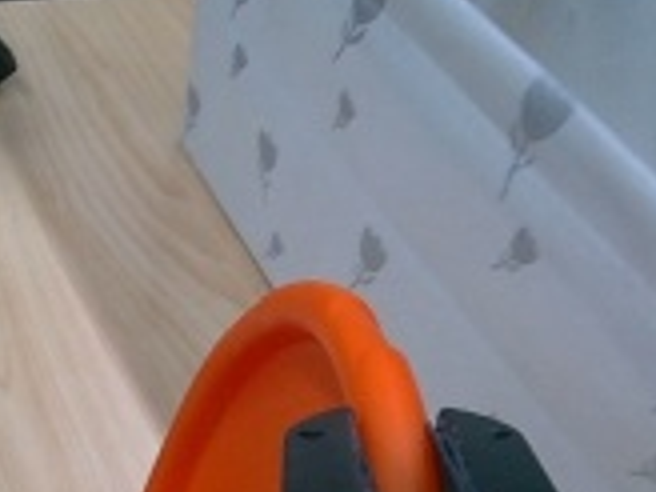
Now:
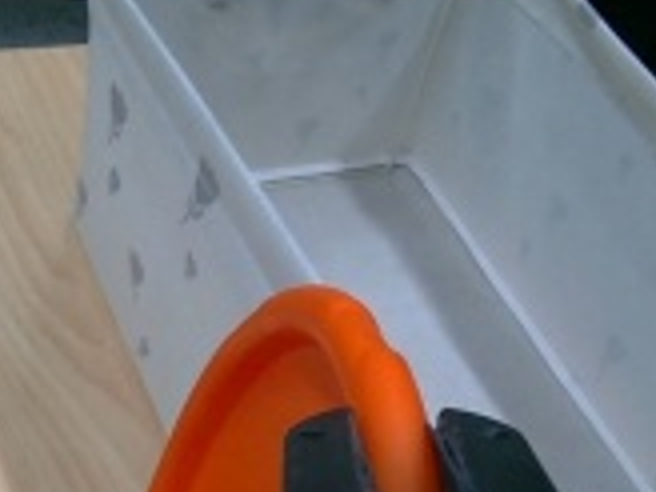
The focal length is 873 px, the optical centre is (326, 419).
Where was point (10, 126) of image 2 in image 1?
[106, 59]
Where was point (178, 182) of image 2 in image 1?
[326, 15]
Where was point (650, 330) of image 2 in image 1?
out of view
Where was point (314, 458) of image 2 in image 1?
on the gripper
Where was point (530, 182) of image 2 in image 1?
out of view
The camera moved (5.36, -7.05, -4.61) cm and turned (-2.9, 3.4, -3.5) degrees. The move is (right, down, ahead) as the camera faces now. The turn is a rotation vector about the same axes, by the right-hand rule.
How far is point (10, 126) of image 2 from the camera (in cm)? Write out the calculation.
Same point in image 1: (106, 59)
Lens distortion: small
With the camera's turn undone = (106, 59) rotated by (2.9, -3.4, 3.5) degrees = (69, -15)
Shift in y = -15 - 126 = -141 px
Pixels from centre = -15 - 419 = -434 px
Depth = (focal length * move down - pixels from centre * move ahead) / shift = (873 * (-7.05) - (-434) * (-4.61)) / (-141) = (-6154.65 - 2000.74) / (-141) = -8155.39 / (-141) = 57.8 cm
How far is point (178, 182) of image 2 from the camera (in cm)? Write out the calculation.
Same point in image 1: (326, 15)
Lens distortion: small
With the camera's turn undone = (326, 15) rotated by (2.9, -3.4, 3.5) degrees = (300, -41)
Shift in y = -41 - 182 = -223 px
Pixels from centre = -41 - 419 = -460 px
Depth = (focal length * move down - pixels from centre * move ahead) / shift = (873 * (-7.05) - (-460) * (-4.61)) / (-223) = (-6154.65 - 2120.6) / (-223) = -8275.25 / (-223) = 37.1 cm
